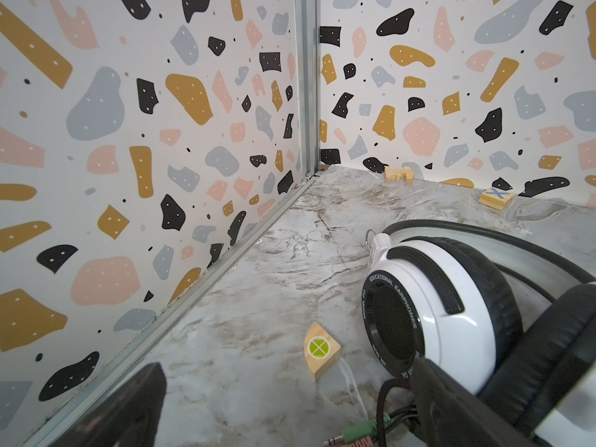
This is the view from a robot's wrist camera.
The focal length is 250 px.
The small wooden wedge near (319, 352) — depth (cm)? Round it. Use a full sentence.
The distance between the lens and the small wooden wedge near (319, 352) is 20cm.
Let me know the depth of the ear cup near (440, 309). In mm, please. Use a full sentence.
Relative to the camera, the ear cup near (440, 309) sits at a depth of 136mm.
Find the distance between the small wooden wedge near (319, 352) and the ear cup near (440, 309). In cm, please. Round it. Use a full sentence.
Between the small wooden wedge near (319, 352) and the ear cup near (440, 309), the distance is 10cm.
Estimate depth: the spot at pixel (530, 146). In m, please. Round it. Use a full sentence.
The depth of the spot at pixel (530, 146) is 0.38m.
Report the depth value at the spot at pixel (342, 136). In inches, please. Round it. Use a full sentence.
The spot at pixel (342, 136) sits 20in from the camera.
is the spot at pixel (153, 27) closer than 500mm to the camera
Yes.
